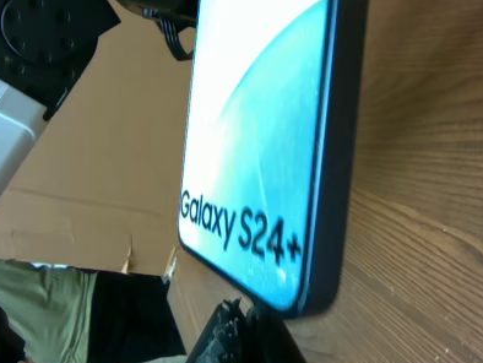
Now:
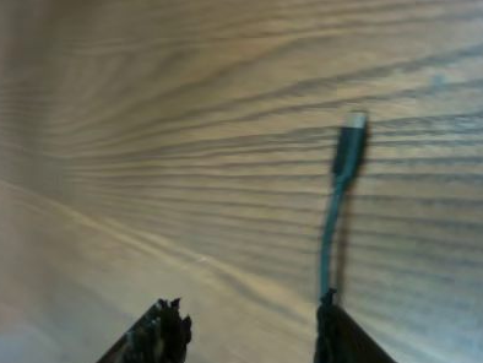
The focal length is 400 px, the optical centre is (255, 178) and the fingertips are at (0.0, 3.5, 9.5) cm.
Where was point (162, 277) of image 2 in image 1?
[399, 239]
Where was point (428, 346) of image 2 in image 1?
out of view
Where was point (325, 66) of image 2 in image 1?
out of view
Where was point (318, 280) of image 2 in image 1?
out of view
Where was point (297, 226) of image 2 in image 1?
out of view
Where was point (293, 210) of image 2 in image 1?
out of view
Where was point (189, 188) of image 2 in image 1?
[452, 174]
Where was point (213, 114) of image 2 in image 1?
out of view
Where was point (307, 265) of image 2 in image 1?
out of view
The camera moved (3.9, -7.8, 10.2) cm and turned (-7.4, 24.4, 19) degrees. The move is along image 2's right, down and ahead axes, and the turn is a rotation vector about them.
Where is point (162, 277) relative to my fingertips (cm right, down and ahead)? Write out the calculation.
Match in image 1: (399, 239)
Lens distortion: small
Corrected for the turn = (399, 239) rotated by (7.4, -24.4, -19) degrees = (228, 165)
Disparity in y = 165 - 277 = -112 px
Pixels from centre = 165 - 178 = -13 px
Depth = (focal length × move down - pixels from centre × move ahead) / disparity = (400 × (-7.8) - (-13) × 10.2) / (-112) = (-3120 - (-132.6)) / (-112) = -2987.4 / (-112) = 26.7 cm
Right of the camera = (x - centre x) × depth / focal length = (162 - 255) × 26.7 / 400 = -6.2 cm
Down from the camera = (y - centre y) × depth / focal length = (277 - 178) × 26.7 / 400 = 6.6 cm
Offset = (right, down, depth) - fingertips = (-6.2, 6.6, 26.7) - (0.0, 3.5, 9.5) = (-6.2, 3.1, 17.2) cm
Between the fingers? no
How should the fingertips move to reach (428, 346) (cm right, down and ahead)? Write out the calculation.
Match in image 1: out of view, so can't triangulate
Depth by eye ≈ 15.9 cm
Right of the camera = (x - centre x) × depth / focal length = (428 - 255) × 15.9 / 400 = 6.9 cm
Down from the camera = (y - centre y) × depth / focal length = (346 - 178) × 15.9 / 400 = 6.7 cm
Offset = (right, down, depth) - fingertips = (6.9, 6.7, 15.9) - (0.0, 3.5, 9.5) = (6.9, 3.2, 6.4) cm
Between the fingers? no
